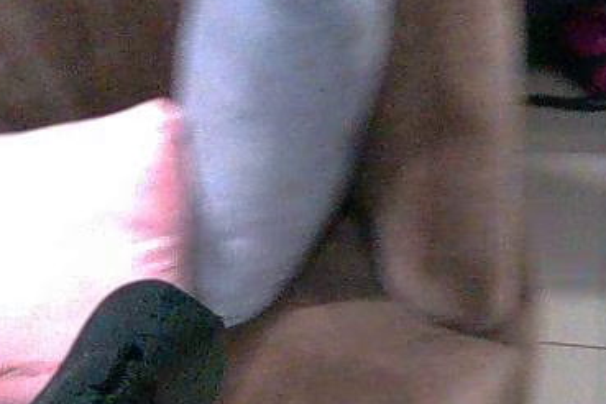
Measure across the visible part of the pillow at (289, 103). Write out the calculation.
Physical size ~ 15.1 cm
Opposite edges: (181, 103), (371, 103)
Apparent size = 371 - 181 = 190 px
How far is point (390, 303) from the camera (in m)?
0.637
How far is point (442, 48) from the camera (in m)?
0.516
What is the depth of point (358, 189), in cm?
60.5
